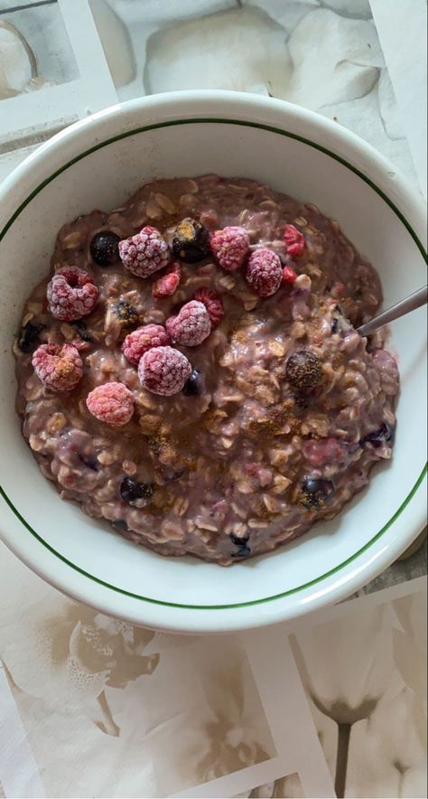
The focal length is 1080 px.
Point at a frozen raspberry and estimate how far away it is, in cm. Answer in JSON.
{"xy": [71, 294], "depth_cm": 39.2}
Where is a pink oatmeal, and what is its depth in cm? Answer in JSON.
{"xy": [228, 386], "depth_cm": 39.6}
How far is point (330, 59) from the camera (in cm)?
45.3
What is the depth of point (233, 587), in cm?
40.6
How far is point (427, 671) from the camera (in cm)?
45.4
